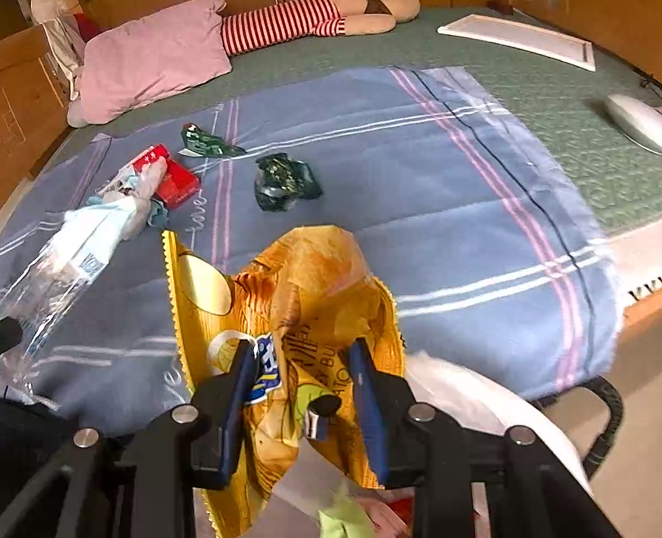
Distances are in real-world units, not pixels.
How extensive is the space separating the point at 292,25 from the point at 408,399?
46.88 inches

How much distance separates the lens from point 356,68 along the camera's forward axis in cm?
65.8

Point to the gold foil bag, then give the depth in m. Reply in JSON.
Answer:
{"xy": [287, 324], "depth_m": 0.115}

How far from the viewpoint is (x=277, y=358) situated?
10.6 centimetres

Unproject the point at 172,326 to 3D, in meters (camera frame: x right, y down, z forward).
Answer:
(-0.155, 0.057, 0.306)

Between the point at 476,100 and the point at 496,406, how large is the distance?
511 millimetres

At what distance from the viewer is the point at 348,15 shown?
89.7 centimetres

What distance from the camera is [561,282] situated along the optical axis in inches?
10.92

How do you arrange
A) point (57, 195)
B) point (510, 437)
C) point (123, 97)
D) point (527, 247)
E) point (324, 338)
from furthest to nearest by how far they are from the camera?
point (123, 97)
point (57, 195)
point (527, 247)
point (324, 338)
point (510, 437)

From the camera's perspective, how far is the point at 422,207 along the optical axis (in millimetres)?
360

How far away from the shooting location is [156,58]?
0.779 meters

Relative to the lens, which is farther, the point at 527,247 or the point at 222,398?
the point at 527,247

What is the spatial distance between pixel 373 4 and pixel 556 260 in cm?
105.1

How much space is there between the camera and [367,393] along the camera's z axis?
9.0 cm

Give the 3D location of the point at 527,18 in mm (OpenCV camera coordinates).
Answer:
(880, -1064, 990)

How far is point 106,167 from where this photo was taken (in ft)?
1.926

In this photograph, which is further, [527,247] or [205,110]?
[205,110]

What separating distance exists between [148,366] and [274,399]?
0.804 ft

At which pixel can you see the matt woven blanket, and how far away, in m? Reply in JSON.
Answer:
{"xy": [420, 213], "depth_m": 0.355}
